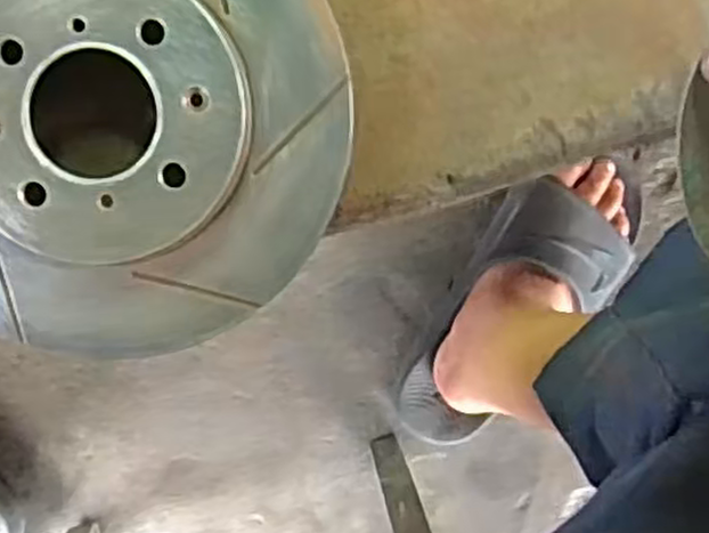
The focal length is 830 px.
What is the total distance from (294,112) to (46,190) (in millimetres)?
133

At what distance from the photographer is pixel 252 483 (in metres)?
0.728

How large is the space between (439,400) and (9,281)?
14.71 inches

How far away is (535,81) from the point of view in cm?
45.5

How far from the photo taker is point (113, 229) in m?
0.414

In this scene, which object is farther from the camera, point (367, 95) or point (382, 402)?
point (382, 402)

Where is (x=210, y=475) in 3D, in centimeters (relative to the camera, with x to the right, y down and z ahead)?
(-12.6, 18.0, 72.1)

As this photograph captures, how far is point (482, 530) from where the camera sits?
736 mm

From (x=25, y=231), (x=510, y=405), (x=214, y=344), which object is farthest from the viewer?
(x=214, y=344)

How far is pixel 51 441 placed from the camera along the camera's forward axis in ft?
2.318

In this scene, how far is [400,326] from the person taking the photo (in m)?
0.712

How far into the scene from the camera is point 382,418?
28.52 inches

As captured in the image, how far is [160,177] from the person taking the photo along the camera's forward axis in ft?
1.348

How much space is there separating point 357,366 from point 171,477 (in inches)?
7.40

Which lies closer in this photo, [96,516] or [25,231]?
[25,231]

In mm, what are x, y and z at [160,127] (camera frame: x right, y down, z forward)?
(-97, -69, 407)

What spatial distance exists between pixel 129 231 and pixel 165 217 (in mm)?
20

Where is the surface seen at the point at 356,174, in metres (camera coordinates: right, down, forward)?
(0.000, -0.051, 0.460)

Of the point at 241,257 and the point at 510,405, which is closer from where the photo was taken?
the point at 241,257

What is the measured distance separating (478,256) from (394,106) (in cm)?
26.7

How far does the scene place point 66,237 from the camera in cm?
41.4

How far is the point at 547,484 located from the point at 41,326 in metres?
0.480

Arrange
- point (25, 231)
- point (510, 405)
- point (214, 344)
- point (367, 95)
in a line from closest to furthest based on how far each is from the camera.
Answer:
point (25, 231) < point (367, 95) < point (510, 405) < point (214, 344)
